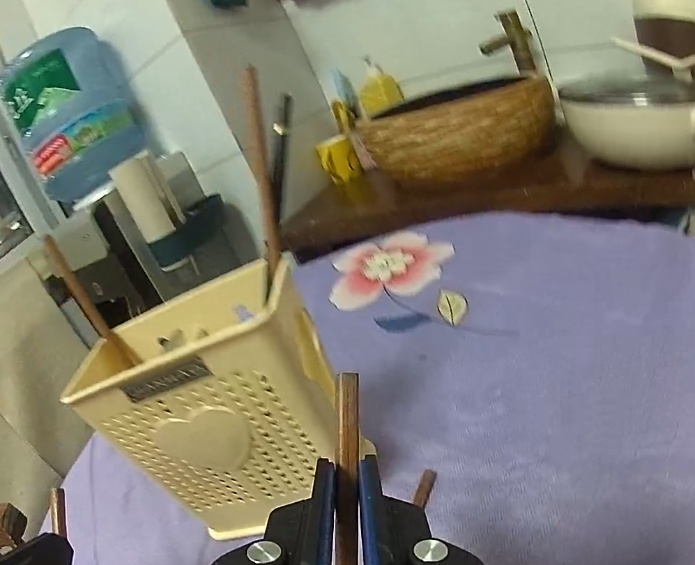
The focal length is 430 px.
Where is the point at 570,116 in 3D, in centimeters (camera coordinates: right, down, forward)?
(34.2, -27.4, 57.2)

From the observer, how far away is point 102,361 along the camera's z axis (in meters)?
0.239

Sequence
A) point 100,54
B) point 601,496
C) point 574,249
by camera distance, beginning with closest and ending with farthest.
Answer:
point 601,496
point 574,249
point 100,54

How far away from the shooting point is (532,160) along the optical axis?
698 mm

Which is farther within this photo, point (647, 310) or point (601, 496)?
point (647, 310)

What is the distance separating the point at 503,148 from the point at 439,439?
530 millimetres

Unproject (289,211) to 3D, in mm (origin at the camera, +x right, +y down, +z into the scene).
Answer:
(-129, -164, 956)

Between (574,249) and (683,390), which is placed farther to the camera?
(574,249)

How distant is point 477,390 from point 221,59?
849 millimetres

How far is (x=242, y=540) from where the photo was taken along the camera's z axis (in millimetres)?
250

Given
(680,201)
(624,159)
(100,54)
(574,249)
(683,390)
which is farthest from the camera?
(100,54)

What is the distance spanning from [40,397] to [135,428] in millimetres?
908

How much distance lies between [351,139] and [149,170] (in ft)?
1.636

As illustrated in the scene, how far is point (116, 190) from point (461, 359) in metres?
0.724

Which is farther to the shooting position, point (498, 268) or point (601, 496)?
point (498, 268)

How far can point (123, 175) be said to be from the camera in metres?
0.699

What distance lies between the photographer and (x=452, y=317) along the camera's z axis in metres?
0.386

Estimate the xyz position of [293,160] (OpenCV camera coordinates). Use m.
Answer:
(-0.125, -0.291, 0.985)

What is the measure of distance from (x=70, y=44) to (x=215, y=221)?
543 millimetres

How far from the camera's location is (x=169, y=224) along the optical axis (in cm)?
76.2

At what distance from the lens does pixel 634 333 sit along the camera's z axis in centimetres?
26.9

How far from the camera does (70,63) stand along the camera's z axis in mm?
674

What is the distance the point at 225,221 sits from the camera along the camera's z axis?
0.887m
